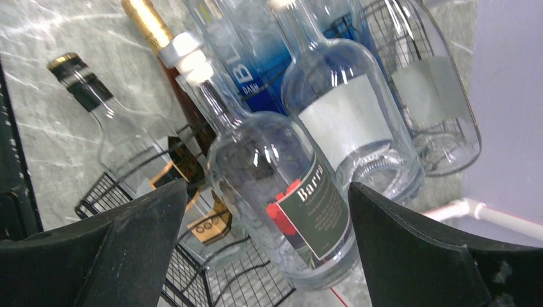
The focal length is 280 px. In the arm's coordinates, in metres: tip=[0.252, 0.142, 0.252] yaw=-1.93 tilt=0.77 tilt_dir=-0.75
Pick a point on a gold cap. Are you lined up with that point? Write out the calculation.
Gold cap: at (66, 57)
Going straight down, the gripper lands at: (237, 161)
Offset right in the picture ≈ -0.135 m
Offset up in the picture ≈ 0.087 m
Picture right, in the arm's axes = (cos(yaw), sin(yaw)) = (cos(-1.93), sin(-1.93)) = (-0.352, -0.936)
Picture up, in the arm's axes = (-sin(yaw), cos(yaw)) = (0.936, -0.352)
Move = offset right × picture right + offset up × picture up = -0.135 × (-0.352, -0.936) + 0.087 × (0.936, -0.352) = (0.129, 0.096) m
Target = tip + move = (0.252, 0.142) + (0.129, 0.096) = (0.381, 0.238) m
Distance to move = √(0.129² + 0.096²) = 0.161 m
Lined up (within 0.02 m)? 0.161 ≥ 0.02, so no
